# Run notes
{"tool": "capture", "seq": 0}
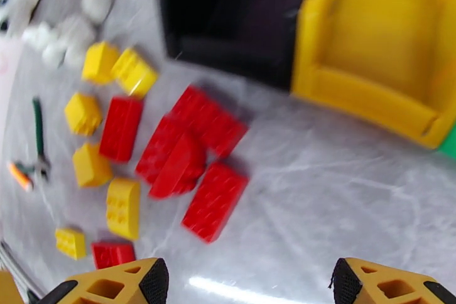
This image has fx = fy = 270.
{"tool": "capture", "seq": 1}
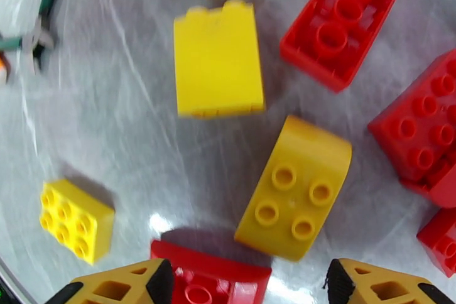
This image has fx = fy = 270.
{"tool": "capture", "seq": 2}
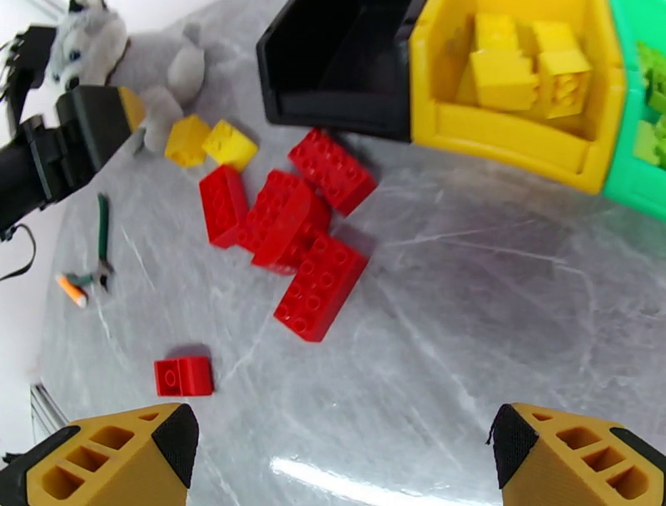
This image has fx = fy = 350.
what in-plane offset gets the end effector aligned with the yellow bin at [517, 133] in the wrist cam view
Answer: 9.4 cm to the right, then 6.8 cm up.
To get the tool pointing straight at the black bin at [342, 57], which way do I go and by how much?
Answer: 0.1 cm to the left, then 11.5 cm up.
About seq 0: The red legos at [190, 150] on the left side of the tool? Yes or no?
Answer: Yes.
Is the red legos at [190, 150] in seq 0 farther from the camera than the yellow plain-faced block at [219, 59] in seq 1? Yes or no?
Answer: Yes.
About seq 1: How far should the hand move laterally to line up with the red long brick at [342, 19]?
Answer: 3.6 cm to the right.
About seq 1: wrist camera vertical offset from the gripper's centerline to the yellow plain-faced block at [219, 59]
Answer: 6.9 cm up.
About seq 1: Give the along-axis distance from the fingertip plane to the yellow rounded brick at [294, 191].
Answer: Roughly 2.5 cm.
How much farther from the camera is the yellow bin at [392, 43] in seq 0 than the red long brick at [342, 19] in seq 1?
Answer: 10.3 cm.
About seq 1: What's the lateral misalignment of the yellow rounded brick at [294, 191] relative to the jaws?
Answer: 1.6 cm to the right.
